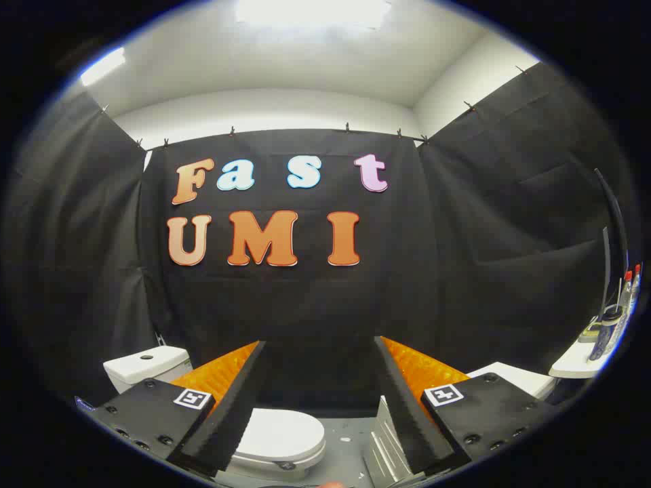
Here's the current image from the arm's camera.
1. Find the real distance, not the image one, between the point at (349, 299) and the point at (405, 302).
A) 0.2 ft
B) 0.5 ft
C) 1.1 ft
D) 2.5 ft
C)
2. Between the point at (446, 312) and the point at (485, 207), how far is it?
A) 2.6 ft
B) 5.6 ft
A)
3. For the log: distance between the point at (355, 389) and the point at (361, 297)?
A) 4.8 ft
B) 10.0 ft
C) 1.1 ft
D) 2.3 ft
D)
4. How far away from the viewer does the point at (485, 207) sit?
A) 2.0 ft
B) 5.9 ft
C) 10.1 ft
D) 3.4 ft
D)
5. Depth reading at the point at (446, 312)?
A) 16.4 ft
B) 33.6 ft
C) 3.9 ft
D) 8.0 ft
C)
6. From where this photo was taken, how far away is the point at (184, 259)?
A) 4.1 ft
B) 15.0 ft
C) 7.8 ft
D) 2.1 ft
A)
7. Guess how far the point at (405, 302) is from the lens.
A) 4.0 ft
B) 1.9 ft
A)
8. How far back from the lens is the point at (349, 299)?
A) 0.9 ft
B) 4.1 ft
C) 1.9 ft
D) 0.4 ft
B)
